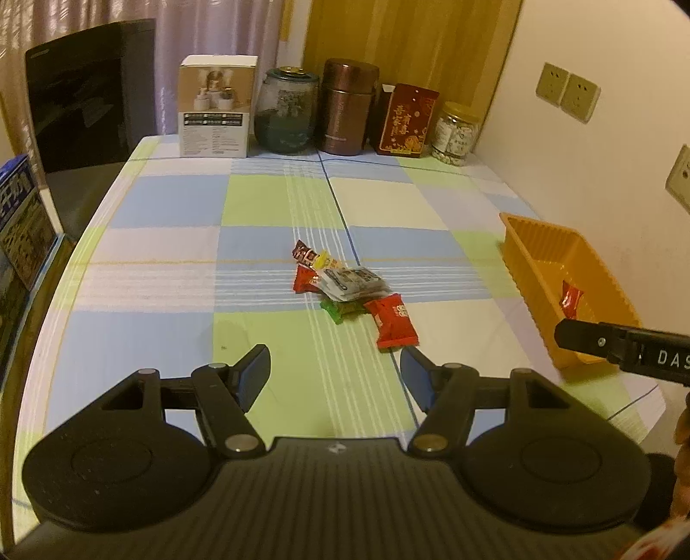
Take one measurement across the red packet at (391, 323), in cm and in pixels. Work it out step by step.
Actual size ≈ 3.5 cm
Opposite edges: (377, 328), (409, 317)
Apparent size = √((409 - 377)² + (328 - 317)²) = 34 px
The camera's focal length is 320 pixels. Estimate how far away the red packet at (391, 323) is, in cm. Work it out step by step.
Distance from the camera = focal length × actual size / apparent size = 320 × 3.5 / 34 = 32.9 cm
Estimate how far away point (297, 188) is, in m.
0.529
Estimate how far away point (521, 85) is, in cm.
60.4
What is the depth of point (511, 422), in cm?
6.2
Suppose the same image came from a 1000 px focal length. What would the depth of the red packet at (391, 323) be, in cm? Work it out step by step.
Distance from the camera = focal length × actual size / apparent size = 1000 × 3.5 / 34 = 102.9 cm
